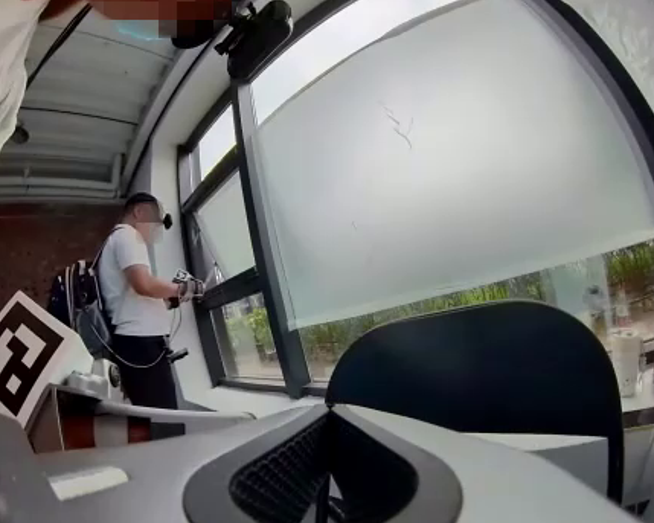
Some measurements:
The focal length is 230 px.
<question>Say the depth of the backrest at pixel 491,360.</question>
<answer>0.240m.</answer>
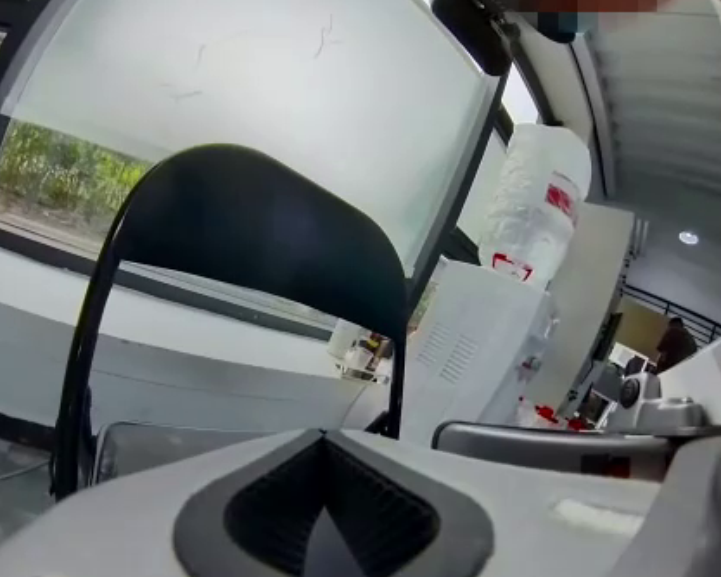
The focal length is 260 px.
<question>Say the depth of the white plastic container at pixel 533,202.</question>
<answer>0.615m.</answer>
